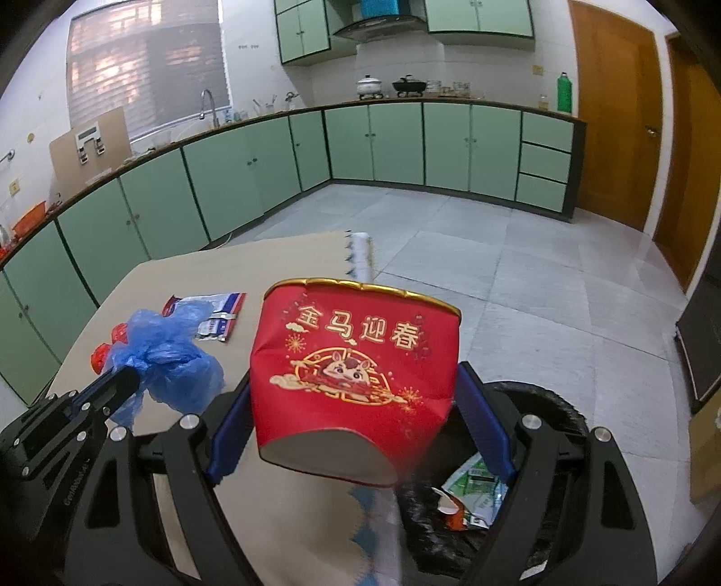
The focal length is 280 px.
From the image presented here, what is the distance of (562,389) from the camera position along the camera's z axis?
25.54 inches

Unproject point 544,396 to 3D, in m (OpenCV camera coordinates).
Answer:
(0.313, 0.174, 0.374)

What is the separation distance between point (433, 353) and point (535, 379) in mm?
824

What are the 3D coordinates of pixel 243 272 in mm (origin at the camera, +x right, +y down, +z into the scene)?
(-179, -33, 389)

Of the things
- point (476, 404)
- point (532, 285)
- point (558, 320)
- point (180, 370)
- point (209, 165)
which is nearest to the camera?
point (476, 404)

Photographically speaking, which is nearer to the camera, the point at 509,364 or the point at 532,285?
the point at 509,364

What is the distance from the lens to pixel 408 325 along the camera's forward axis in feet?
0.35

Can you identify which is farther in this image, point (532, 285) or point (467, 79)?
point (467, 79)

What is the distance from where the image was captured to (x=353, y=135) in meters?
2.02

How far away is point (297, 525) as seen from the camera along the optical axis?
0.435 ft

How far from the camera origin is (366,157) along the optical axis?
2095 millimetres

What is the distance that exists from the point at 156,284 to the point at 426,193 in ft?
6.50

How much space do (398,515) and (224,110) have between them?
8.404ft

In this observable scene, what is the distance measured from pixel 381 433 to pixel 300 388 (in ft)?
0.09

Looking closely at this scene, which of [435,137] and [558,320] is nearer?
[558,320]

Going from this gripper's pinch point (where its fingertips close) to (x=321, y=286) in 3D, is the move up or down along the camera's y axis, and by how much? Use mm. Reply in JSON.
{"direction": "up", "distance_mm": 40}

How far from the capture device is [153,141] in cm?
105.9

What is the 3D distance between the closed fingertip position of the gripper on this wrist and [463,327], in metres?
0.87

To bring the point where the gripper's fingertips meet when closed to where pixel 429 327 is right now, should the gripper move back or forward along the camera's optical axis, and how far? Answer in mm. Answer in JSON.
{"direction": "back", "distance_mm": 23}

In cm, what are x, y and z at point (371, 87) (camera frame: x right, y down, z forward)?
(7.8, -174.7, 184.6)

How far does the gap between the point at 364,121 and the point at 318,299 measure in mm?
2252

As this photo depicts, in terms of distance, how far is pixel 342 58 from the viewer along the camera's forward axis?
1991 mm

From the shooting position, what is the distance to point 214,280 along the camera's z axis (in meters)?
0.39

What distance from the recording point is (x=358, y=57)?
192.6 centimetres

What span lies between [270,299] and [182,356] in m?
0.08

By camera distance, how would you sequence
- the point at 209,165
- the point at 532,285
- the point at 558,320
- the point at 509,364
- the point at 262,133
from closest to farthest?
the point at 509,364, the point at 558,320, the point at 532,285, the point at 209,165, the point at 262,133

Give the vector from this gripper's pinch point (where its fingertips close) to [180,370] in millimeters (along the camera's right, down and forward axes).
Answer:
(-113, 10, 9)
